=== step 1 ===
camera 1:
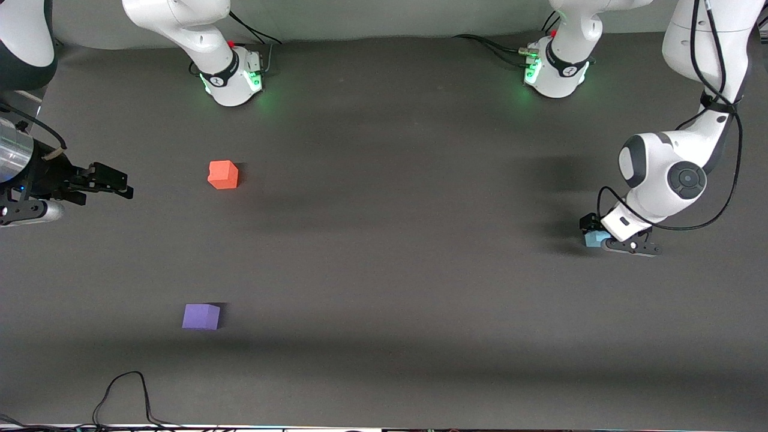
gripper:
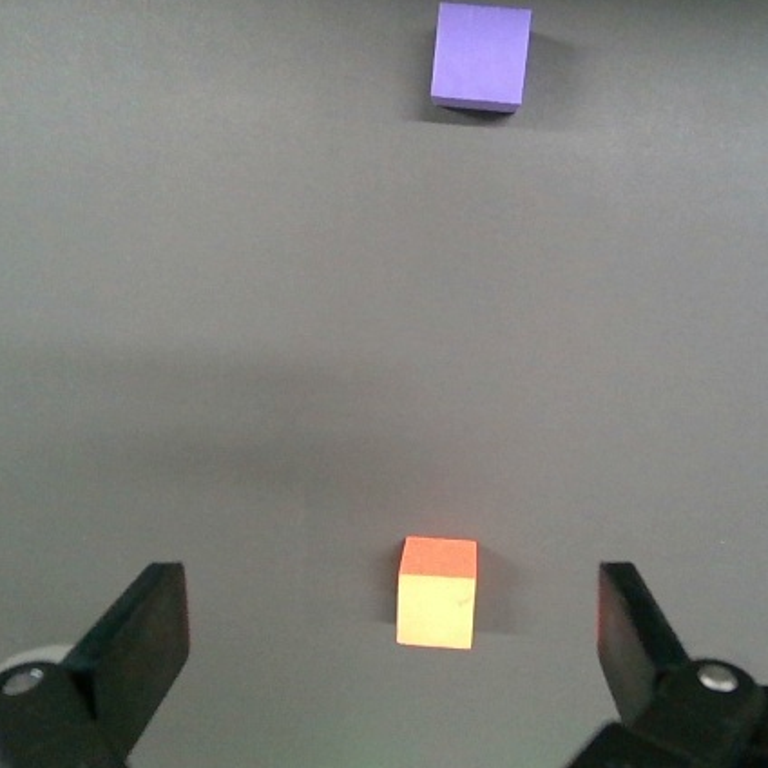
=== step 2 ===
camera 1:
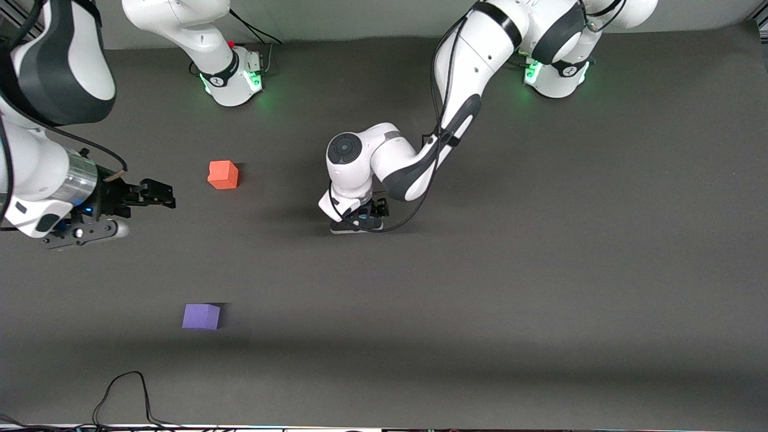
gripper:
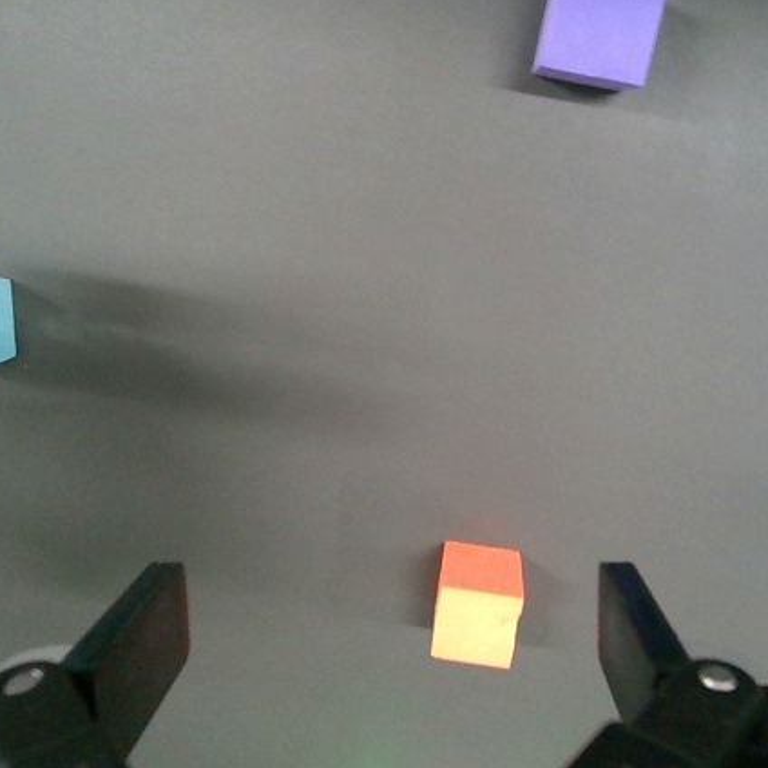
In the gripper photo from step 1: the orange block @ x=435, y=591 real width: 0.061 m
